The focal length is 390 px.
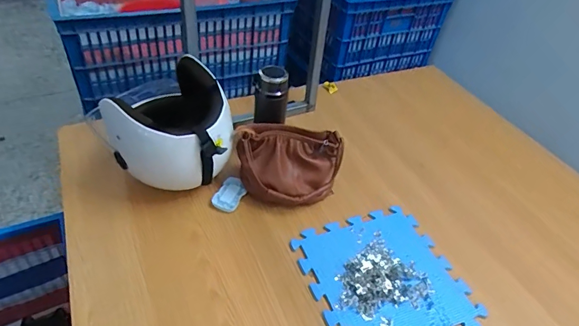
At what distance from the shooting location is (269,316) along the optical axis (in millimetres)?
648

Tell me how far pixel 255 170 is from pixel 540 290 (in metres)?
0.674

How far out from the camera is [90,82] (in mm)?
1320

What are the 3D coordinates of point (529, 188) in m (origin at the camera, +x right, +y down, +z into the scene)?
(0.597, 0.062, 0.963)

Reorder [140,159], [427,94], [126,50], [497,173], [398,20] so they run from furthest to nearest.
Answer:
1. [398,20]
2. [126,50]
3. [427,94]
4. [497,173]
5. [140,159]

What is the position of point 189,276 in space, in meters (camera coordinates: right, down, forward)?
(-0.178, 0.203, 0.693)

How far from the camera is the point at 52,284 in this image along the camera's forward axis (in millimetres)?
1218

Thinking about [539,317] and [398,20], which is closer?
[539,317]

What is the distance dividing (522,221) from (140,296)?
854mm

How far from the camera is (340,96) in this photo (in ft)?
3.823

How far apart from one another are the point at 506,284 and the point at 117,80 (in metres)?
1.313

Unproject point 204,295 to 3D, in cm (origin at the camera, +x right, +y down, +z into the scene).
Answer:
(-14.6, 22.7, 66.8)

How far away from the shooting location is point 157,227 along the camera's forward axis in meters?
0.754

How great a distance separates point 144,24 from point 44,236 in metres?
0.718

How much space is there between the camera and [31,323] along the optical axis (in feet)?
4.059

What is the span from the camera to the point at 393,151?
1.066 meters

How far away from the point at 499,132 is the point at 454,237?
1.121ft

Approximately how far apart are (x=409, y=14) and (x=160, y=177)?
1.301 metres

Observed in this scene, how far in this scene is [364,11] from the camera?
1.497m

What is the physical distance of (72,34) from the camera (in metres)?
1.187

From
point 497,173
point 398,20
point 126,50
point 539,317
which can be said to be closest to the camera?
point 539,317

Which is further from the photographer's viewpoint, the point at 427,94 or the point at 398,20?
the point at 398,20

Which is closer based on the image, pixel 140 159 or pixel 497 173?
pixel 140 159
